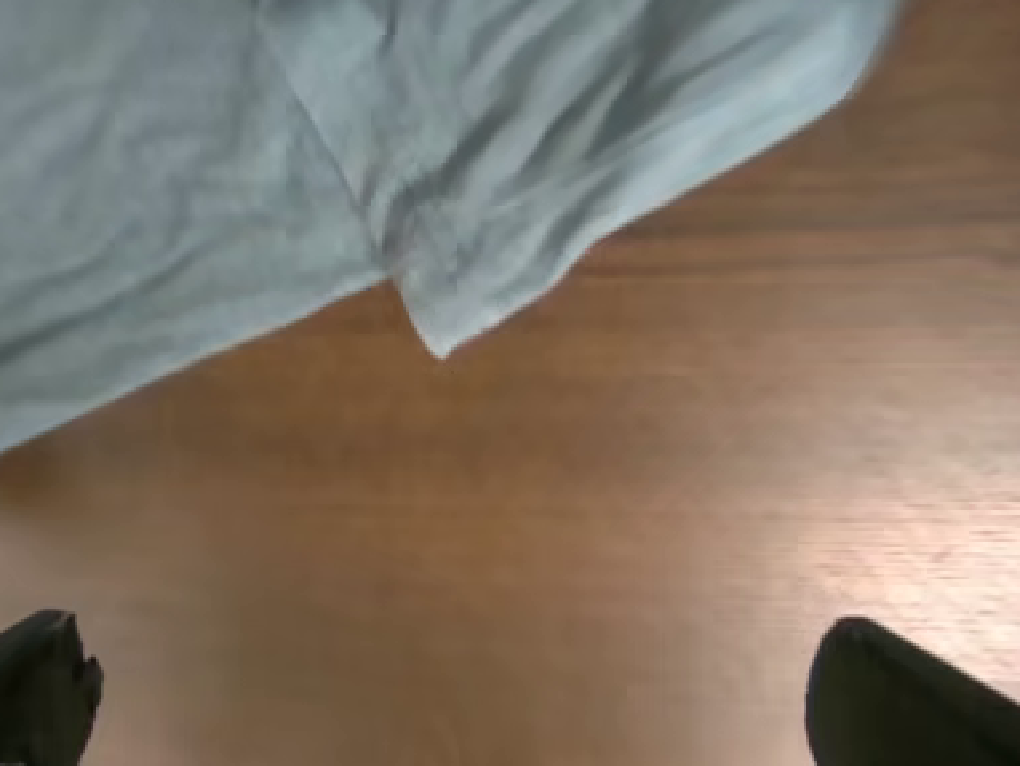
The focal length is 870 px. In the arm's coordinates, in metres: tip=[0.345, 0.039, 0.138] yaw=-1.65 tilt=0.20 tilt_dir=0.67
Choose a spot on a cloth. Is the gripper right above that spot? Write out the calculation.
Cloth: pixel (44, 113)
Spot straight below the gripper: (525, 318)
Offset right in the picture ≈ -0.135 m
Offset up in the picture ≈ 0.053 m
Picture right, in the arm's axes = (cos(yaw), sin(yaw)) = (cos(-1.65), sin(-1.65)) = (-0.079, -0.997)
Picture up, in the arm's axes = (-sin(yaw), cos(yaw)) = (0.997, -0.079)
Move = offset right × picture right + offset up × picture up = -0.135 × (-0.079, -0.997) + 0.053 × (0.997, -0.079) = (0.064, 0.130) m
Goal = tip + move = (0.345, 0.039) + (0.064, 0.130) = (0.409, 0.169) m
Distance to move = √(0.064² + 0.130²) = 0.145 m
Lined up (within 0.02 m)? 0.145 ≥ 0.02, so no
